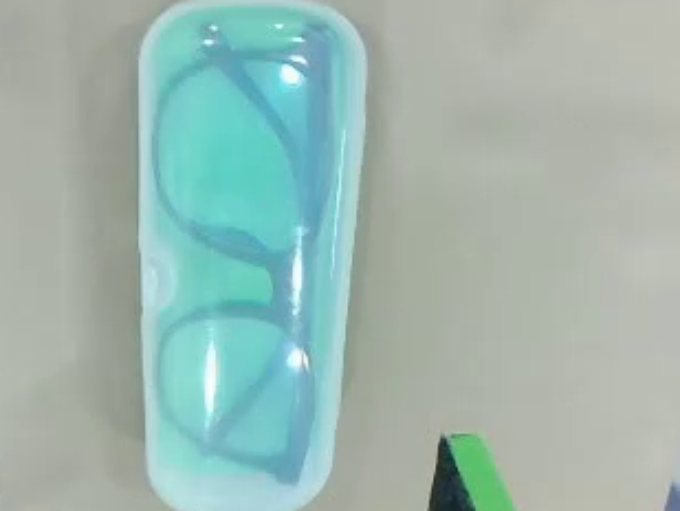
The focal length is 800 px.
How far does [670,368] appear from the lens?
30.6cm

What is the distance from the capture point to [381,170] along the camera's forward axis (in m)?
0.244

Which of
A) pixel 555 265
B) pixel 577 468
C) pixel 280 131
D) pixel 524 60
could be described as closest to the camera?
pixel 280 131

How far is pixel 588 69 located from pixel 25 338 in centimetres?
20.1

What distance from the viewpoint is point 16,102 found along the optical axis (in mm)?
211

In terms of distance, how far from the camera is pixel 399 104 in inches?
9.33

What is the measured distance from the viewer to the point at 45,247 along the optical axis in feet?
0.754

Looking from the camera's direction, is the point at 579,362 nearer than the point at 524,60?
No

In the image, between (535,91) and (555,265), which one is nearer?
(535,91)

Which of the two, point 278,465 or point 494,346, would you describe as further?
point 494,346

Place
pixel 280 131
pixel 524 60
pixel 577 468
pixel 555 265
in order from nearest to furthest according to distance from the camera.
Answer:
pixel 280 131 < pixel 524 60 < pixel 555 265 < pixel 577 468

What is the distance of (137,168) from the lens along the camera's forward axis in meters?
0.227

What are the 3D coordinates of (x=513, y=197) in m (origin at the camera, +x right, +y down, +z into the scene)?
(0.057, -0.019, 0.258)

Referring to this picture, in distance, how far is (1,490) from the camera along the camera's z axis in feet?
0.854

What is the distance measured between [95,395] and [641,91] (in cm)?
21.0

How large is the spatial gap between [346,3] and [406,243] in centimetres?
7.9

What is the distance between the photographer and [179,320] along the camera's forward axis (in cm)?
22.5

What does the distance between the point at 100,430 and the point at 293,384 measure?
0.246 feet

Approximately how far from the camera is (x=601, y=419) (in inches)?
12.08

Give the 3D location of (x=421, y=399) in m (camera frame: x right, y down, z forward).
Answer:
(0.030, 0.051, 0.282)

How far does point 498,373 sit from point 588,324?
3.8cm

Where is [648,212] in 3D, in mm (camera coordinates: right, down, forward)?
(111, -15, 273)

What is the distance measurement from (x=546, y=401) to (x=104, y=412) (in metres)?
0.163
